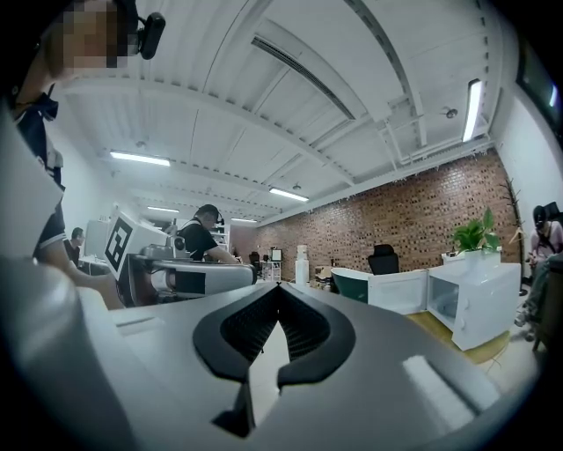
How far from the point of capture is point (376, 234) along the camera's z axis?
2556mm

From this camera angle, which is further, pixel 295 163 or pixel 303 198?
pixel 303 198

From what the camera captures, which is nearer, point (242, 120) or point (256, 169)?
point (242, 120)

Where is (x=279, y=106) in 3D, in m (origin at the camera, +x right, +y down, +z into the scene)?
(-0.033, -1.499, 1.422)

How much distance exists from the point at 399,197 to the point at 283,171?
259.2cm

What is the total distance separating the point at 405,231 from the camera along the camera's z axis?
206.8 cm

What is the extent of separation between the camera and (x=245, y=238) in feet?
21.774

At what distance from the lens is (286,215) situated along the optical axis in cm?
526.9

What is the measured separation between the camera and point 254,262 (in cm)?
543.7

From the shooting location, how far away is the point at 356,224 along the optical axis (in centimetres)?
298.8

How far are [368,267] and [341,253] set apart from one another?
0.757 meters

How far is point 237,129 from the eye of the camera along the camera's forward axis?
175.2cm

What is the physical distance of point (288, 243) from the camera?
16.480ft

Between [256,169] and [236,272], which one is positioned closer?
[236,272]

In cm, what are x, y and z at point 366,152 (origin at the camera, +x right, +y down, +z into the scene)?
(167.6, -134.8, 221.0)

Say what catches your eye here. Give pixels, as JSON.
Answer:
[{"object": "microwave", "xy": [475, 300]}]

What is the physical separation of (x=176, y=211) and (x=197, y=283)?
5975mm

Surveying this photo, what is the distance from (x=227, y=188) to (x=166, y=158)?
2.006 m
